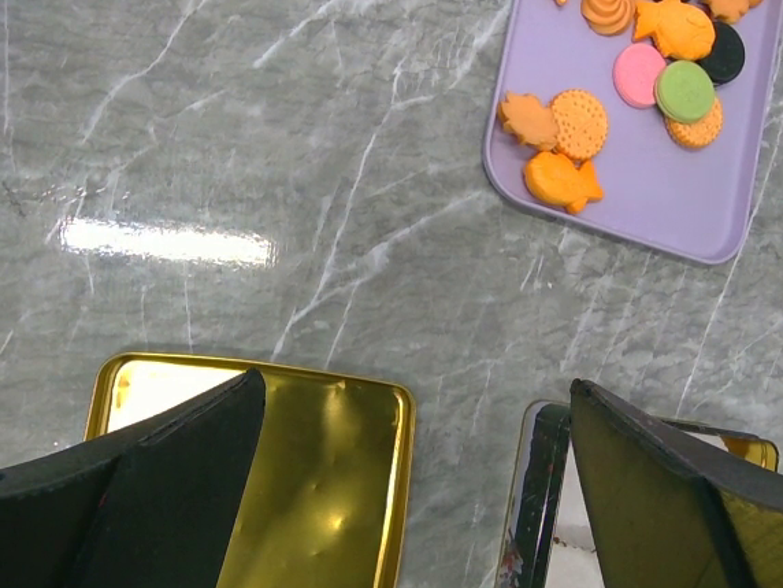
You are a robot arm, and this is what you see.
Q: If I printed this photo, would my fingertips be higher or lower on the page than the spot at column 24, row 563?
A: The fingertips are higher in the photo.
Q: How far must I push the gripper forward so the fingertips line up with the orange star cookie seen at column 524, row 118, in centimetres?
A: That'd be 23.6 cm.
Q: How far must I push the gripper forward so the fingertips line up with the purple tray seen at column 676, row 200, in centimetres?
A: That'd be 24.8 cm.
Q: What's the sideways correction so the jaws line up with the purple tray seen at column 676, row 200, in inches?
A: Just about 7.2 in right.
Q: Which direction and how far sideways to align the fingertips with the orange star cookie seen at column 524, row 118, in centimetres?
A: From here, 5.9 cm right.
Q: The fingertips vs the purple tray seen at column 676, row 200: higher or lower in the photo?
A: The fingertips are lower in the photo.
